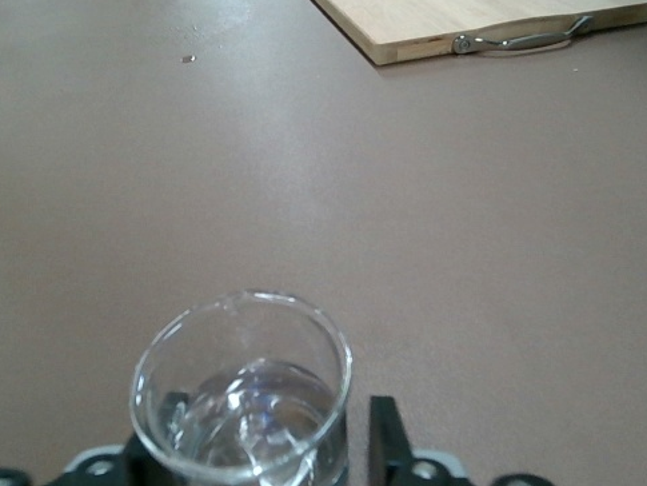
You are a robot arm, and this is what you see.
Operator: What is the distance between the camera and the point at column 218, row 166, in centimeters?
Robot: 28.7
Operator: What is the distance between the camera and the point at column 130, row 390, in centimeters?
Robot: 17.8
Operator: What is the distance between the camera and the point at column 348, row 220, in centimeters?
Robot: 24.3
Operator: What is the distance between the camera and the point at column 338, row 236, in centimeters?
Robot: 23.4
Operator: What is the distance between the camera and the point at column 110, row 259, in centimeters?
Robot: 23.2
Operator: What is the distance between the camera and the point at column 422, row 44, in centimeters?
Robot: 37.5
